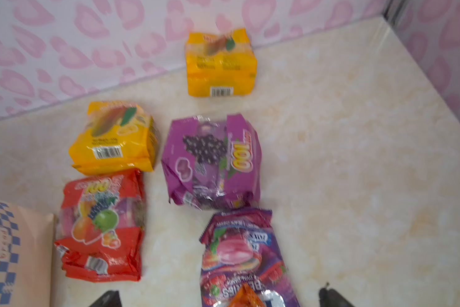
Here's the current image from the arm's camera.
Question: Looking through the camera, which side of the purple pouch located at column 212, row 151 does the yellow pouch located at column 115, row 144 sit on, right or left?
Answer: left

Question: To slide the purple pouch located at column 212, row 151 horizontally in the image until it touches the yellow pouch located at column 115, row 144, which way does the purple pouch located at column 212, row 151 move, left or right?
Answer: left

